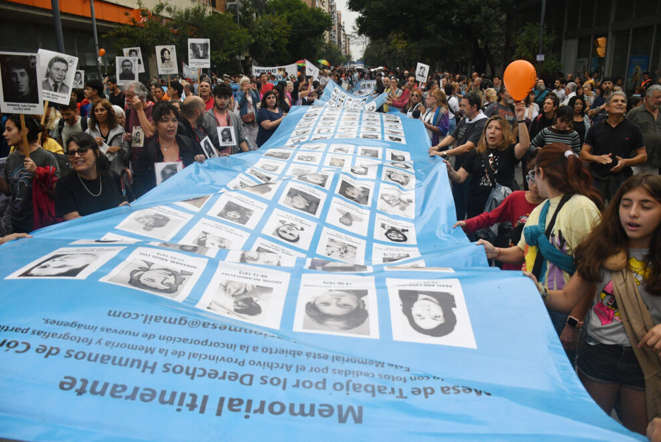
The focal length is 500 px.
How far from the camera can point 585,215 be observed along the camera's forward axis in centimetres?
259

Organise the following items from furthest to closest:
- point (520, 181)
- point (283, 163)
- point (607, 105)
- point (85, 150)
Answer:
point (520, 181) → point (607, 105) → point (283, 163) → point (85, 150)

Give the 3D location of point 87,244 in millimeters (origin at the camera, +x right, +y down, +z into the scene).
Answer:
(-1223, 120, 2525)

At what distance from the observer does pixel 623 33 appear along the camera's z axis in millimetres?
22486

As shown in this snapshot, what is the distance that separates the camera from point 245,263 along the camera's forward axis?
2526 mm

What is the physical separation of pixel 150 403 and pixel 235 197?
2002 millimetres

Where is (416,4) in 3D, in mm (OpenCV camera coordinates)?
(5750, -14460, 33583)

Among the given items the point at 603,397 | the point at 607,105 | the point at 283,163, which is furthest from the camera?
the point at 607,105

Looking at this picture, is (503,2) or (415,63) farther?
(415,63)

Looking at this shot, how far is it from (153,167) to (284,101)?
5.05 meters

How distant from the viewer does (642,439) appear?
165 centimetres

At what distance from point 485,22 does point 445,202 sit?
2935 cm

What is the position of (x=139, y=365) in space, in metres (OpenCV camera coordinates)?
(-0.67, 0.51, 1.76)

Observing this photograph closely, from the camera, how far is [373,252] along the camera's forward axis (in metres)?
3.38

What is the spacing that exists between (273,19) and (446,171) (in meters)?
42.4

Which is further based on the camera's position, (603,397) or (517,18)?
(517,18)

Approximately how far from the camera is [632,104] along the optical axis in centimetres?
870

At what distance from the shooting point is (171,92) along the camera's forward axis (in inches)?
360

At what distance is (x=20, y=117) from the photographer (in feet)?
14.7

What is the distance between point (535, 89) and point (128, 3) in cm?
2471

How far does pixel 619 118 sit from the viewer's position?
581cm

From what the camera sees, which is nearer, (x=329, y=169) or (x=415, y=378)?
(x=415, y=378)

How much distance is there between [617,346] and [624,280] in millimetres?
321
